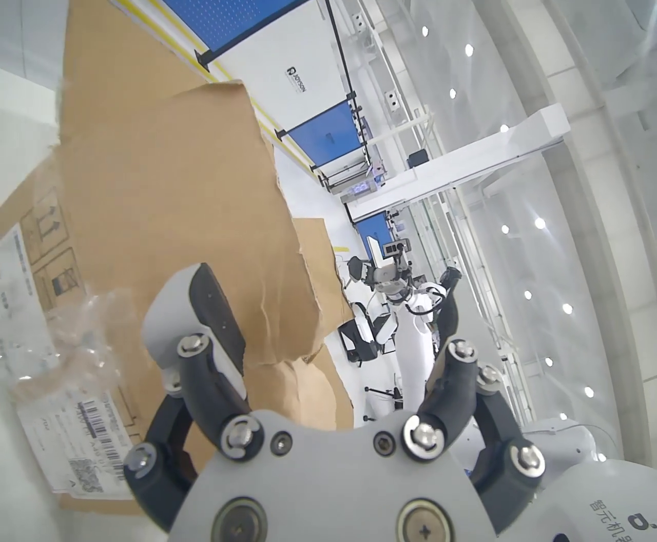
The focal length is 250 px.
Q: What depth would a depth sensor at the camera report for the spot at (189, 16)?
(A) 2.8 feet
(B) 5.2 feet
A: B
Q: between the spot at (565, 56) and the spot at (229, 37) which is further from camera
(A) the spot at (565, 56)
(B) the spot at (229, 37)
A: A
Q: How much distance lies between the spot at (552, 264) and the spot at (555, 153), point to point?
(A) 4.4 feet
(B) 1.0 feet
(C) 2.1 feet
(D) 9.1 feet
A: D
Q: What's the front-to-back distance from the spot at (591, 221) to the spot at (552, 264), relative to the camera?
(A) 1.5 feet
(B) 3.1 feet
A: B
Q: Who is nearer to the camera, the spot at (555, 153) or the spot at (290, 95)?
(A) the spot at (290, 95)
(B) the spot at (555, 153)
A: A
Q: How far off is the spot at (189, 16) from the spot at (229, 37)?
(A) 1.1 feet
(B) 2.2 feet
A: A
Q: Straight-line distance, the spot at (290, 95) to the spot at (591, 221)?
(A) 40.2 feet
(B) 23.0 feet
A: B
